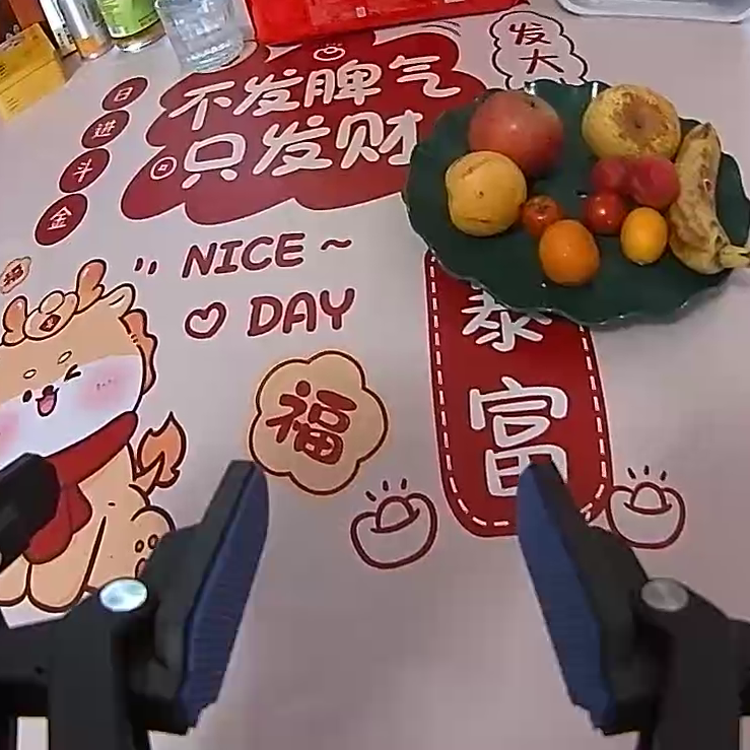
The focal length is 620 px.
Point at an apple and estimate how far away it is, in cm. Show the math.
Position in the image: (516, 126)
Endpoints: (475, 109), (560, 150)
Apparent span = √((560 − 475)² + (150 − 109)²) = 94 px
Physical span ≈ 6.5 cm
Distance = focal length × physical span / apparent span = 620 × 6.5 / 94 = 42.9 cm
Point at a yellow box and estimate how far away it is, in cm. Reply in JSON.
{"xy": [19, 71], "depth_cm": 62.6}
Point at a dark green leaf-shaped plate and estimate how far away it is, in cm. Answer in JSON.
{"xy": [503, 268], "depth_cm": 37.9}
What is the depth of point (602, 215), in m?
0.38
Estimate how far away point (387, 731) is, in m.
0.24
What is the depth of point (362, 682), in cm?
25.7
